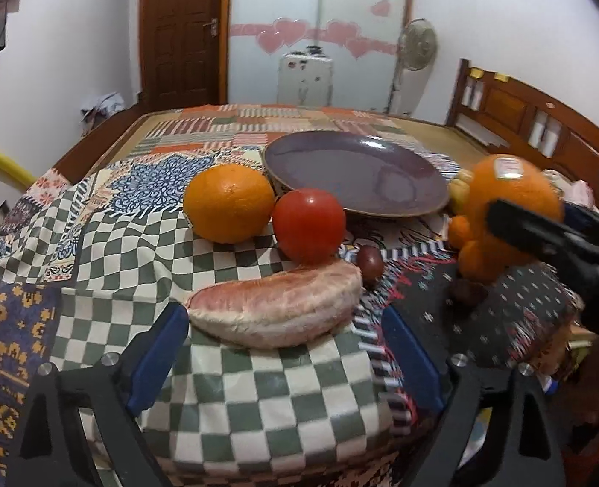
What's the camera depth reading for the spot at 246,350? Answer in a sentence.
From the lens, the spot at 246,350 is about 12.2 cm away.
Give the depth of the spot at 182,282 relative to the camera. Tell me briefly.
The depth at the spot at 182,282 is 15.4 cm.
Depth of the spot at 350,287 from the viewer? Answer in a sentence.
In camera coordinates, the spot at 350,287 has a depth of 13.4 cm.
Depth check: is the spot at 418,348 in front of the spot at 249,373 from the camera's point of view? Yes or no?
yes
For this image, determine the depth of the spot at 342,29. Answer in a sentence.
The spot at 342,29 has a depth from the camera of 156.6 cm.
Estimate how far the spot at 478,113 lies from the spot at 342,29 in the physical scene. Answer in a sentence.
The real-world distance between the spot at 342,29 and the spot at 478,113 is approximately 124.7 cm.
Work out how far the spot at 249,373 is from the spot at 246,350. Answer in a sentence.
The distance separating the spot at 249,373 and the spot at 246,350 is roughly 1.3 cm.
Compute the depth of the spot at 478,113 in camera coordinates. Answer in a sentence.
The estimated depth of the spot at 478,113 from the camera is 118.1 cm.
